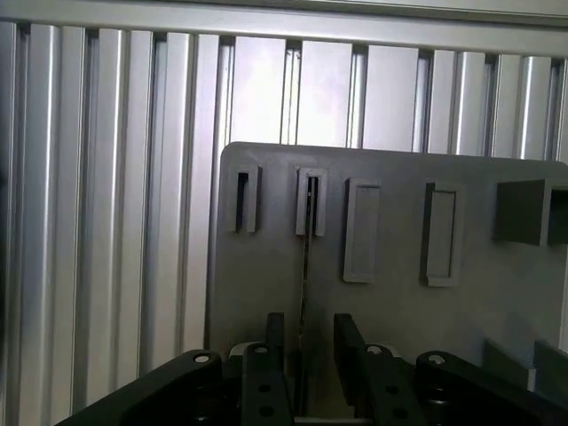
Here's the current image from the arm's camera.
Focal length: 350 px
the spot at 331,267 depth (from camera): 8.0 in.
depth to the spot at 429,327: 8.0 in.
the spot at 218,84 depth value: 8.2 in.
